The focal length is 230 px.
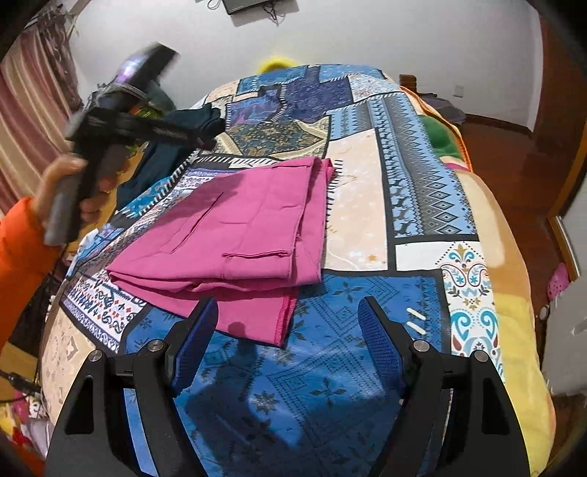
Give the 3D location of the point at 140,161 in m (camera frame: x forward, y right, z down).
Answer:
(0.474, -0.381, -0.212)

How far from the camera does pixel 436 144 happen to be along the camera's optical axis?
271 millimetres

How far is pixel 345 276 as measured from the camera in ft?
0.566

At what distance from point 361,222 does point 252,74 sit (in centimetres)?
154.1

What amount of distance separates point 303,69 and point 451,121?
99.0 centimetres

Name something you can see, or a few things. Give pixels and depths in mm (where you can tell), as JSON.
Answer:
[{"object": "curtain", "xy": [33, 109]}, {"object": "patchwork bedspread", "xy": [367, 205], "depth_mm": 217}, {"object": "dark garment", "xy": [160, 157], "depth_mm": 427}]

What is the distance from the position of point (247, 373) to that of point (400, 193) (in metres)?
0.207

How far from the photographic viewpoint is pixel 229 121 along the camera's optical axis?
0.623 metres

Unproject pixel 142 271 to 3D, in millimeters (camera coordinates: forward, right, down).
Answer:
(156, -116, 23)

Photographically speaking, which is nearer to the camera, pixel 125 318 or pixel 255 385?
pixel 255 385

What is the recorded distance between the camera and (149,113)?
1311 mm

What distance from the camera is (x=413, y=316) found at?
126mm

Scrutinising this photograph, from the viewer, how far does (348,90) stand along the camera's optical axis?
1.508 ft

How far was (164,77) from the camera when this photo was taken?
119.8cm

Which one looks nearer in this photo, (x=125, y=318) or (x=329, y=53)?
(x=125, y=318)

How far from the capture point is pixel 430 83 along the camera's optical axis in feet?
3.339

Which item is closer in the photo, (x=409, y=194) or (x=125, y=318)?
(x=125, y=318)

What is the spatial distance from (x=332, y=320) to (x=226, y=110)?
0.729 meters
